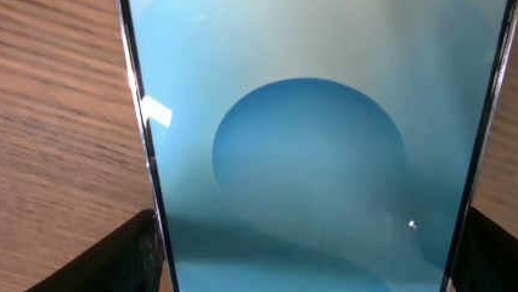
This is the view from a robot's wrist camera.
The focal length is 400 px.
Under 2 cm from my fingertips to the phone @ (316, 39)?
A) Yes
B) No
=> B) No
